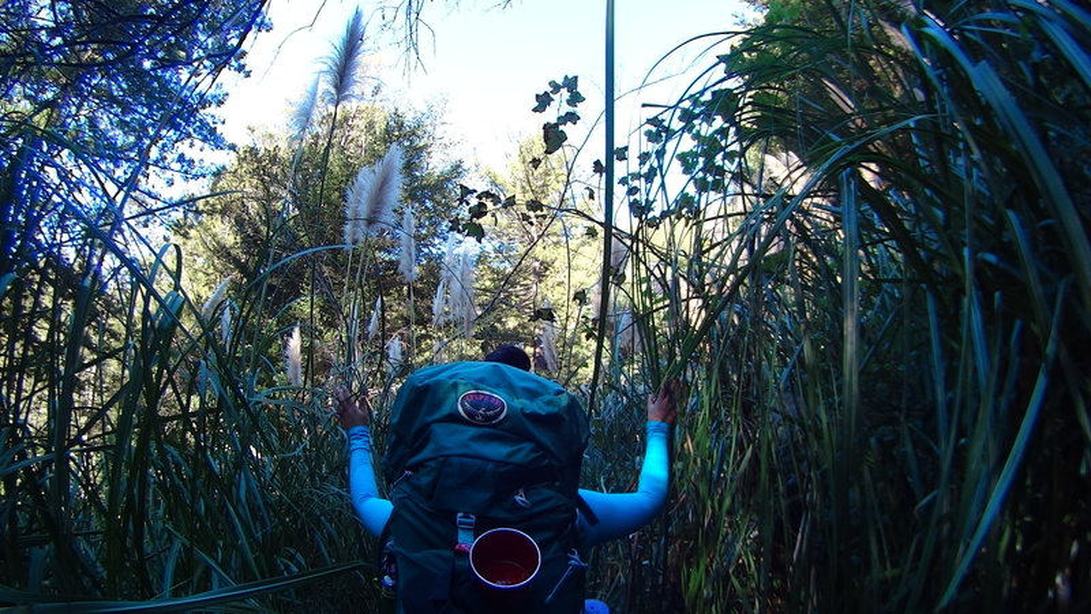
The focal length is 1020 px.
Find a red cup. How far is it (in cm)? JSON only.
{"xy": [505, 558], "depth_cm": 141.7}
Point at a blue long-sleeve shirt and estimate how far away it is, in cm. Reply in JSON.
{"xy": [599, 504], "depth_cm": 162.8}
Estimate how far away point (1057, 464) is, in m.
1.191
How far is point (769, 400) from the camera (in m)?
1.519
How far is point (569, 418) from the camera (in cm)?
156.5
